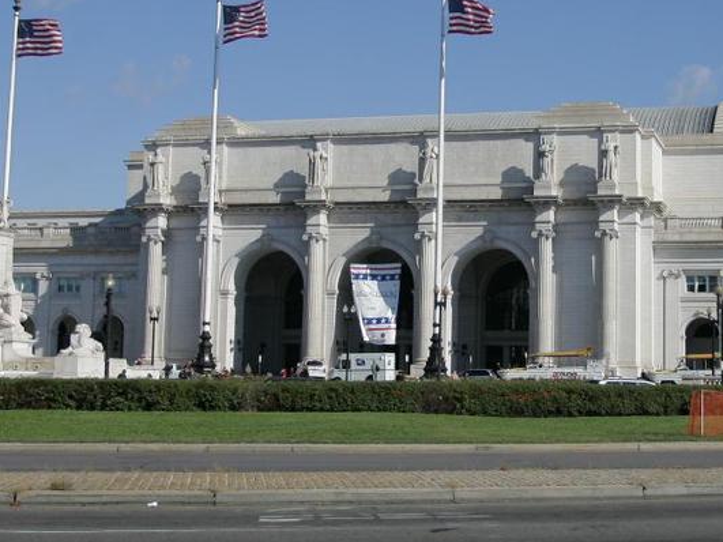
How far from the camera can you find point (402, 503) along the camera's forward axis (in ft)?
59.5

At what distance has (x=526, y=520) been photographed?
53.0ft

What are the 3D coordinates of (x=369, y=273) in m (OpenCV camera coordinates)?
(0.50, 0.10, 72.84)

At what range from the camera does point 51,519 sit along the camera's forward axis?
647 inches

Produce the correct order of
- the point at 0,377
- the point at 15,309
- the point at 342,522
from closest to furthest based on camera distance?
the point at 342,522 → the point at 0,377 → the point at 15,309

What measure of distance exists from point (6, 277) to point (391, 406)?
2129cm

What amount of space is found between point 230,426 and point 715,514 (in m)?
18.0

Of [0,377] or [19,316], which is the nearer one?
[0,377]

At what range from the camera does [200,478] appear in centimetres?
1981

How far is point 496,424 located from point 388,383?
349 inches

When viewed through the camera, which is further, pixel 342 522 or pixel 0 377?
pixel 0 377

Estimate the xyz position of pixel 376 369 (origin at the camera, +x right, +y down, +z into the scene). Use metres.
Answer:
(0.81, 4.82, 68.31)

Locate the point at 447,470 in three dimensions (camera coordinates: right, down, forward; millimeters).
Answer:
(1383, 3159, 22083)

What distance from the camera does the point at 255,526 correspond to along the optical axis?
1568 centimetres

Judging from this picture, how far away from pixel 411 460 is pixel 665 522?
9347 millimetres

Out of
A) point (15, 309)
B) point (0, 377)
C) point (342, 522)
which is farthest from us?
point (15, 309)

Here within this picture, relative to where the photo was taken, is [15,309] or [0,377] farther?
[15,309]

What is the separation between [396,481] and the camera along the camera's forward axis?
63.7ft

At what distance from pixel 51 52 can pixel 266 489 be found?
4885 cm

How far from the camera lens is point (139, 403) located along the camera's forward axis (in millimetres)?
42574

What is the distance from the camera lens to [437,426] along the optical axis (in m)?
34.1

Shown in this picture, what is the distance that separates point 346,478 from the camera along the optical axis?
65.0ft

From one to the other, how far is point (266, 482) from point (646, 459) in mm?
8937
